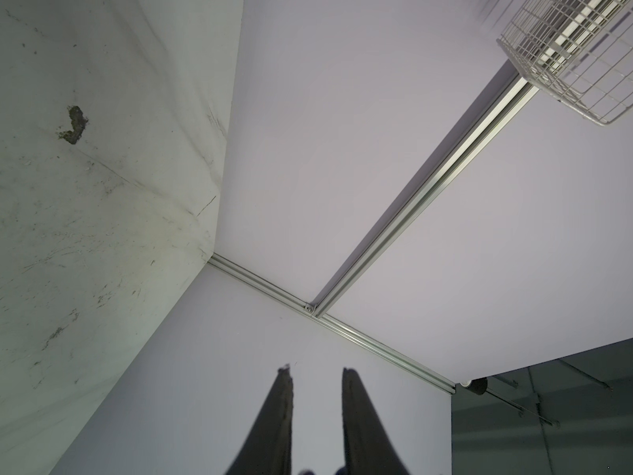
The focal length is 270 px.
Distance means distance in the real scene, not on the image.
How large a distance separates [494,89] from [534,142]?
9.3 cm

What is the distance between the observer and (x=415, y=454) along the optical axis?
2.659 feet

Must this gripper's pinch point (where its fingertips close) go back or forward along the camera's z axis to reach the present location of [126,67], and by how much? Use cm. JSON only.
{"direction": "forward", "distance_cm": 15.6}

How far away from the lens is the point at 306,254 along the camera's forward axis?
746 millimetres

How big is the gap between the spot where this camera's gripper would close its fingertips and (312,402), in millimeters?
798

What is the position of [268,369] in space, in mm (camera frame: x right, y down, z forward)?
(-142, 360, 789)

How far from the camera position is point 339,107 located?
1.477 feet

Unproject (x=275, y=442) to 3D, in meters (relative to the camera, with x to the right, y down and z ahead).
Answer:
(-0.009, 0.044, 0.062)

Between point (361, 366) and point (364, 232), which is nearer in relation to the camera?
point (364, 232)

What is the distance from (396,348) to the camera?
2.998ft

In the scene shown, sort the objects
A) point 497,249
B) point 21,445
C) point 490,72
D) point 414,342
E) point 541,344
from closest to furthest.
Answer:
point 490,72
point 21,445
point 497,249
point 541,344
point 414,342

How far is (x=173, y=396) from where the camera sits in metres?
0.682

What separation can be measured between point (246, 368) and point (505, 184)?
2.458 feet

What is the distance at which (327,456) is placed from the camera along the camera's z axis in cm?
73.0

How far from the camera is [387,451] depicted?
0.063 m

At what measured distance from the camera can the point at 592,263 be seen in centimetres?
46.9

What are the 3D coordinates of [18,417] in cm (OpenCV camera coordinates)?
(-37.7, 21.3, 34.8)

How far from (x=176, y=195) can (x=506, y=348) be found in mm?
871

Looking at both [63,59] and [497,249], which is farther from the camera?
[497,249]

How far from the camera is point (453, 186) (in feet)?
1.504

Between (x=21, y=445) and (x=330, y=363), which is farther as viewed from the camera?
(x=330, y=363)

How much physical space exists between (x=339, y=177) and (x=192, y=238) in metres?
0.356

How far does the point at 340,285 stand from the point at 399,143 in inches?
15.97

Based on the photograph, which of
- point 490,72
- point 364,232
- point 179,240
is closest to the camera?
point 490,72

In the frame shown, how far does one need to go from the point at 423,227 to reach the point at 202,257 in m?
0.586

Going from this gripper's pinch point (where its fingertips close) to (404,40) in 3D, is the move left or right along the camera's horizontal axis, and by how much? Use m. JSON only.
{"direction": "right", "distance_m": 0.121}

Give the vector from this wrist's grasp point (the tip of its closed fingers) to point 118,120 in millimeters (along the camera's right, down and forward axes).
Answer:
(-201, -160, 177)
